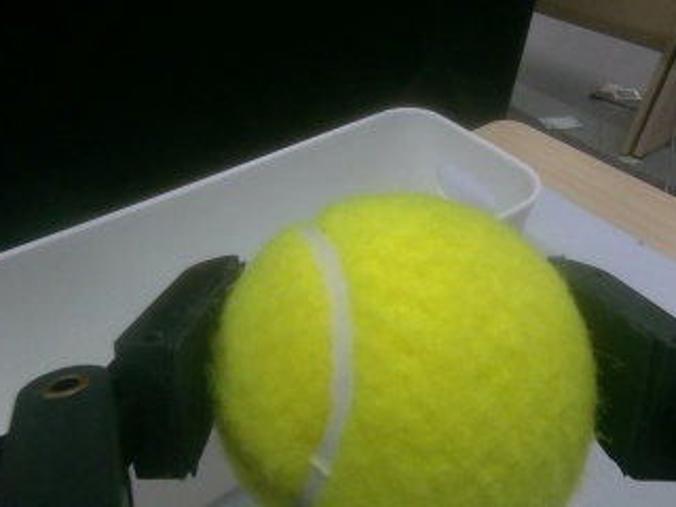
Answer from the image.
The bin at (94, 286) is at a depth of 20.1 cm.
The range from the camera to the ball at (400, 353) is 5.0 cm.
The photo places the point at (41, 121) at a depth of 90.6 cm.
